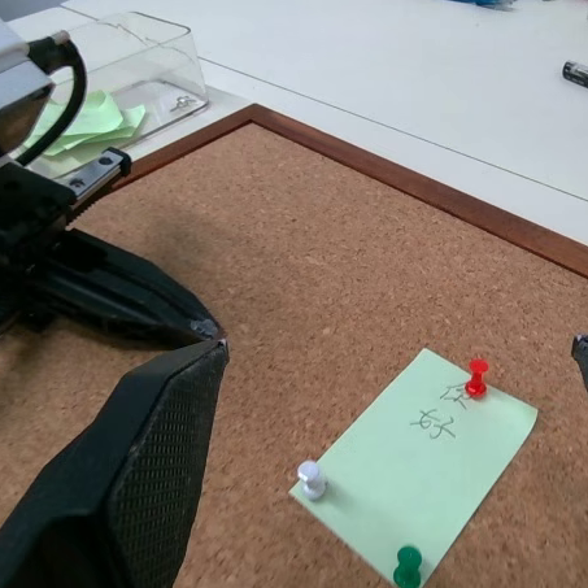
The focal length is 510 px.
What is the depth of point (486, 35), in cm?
46.2
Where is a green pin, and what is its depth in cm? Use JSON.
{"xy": [409, 566], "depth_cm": 14.7}
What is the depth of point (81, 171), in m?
0.220
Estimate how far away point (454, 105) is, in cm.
37.2
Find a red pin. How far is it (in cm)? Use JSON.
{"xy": [474, 377], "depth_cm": 18.3}
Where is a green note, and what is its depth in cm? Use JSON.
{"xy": [419, 462], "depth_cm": 17.2}
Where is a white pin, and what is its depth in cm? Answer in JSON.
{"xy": [313, 482], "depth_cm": 16.4}
